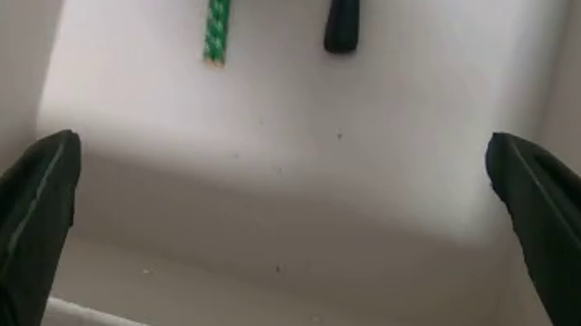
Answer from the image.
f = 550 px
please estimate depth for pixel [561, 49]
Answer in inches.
13.3 in.
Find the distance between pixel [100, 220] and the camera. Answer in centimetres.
36.7 cm.
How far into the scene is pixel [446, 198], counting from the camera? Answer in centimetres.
35.9 cm.
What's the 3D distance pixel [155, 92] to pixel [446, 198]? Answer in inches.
8.1 in.
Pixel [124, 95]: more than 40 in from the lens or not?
No.
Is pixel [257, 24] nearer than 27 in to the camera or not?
Yes.
